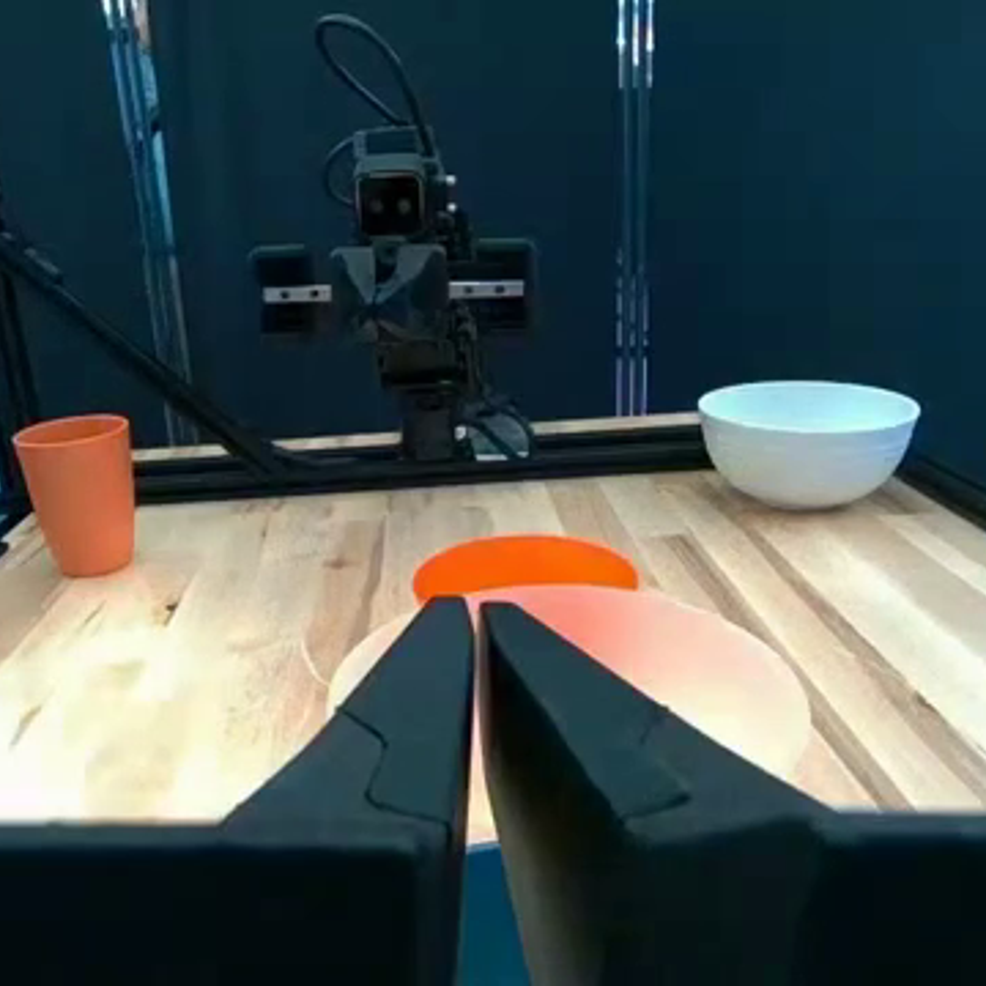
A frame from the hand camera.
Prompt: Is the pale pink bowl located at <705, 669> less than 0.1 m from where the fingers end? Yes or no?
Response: no

